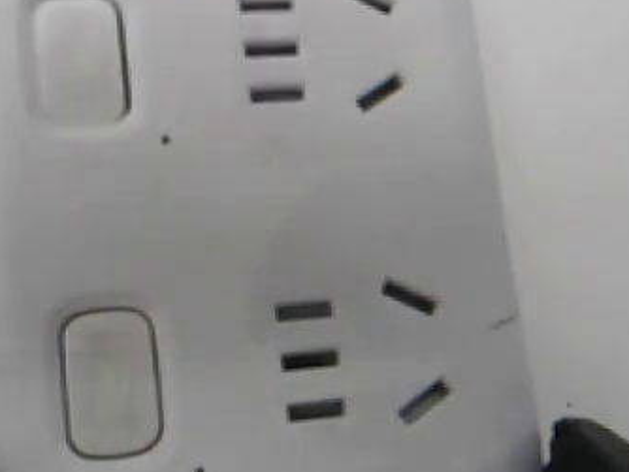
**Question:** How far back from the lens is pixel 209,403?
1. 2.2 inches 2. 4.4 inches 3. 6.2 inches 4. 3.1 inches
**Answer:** 2

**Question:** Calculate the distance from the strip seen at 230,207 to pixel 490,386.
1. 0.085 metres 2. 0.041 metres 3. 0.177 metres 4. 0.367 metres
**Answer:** 2

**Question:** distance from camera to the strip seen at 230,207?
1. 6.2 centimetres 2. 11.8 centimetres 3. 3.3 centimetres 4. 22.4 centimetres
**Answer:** 2

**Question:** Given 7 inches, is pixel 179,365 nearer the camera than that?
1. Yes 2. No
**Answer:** 1

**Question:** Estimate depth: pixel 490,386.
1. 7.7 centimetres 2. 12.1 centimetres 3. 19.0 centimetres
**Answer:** 2

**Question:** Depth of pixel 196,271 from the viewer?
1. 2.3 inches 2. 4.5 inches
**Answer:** 2

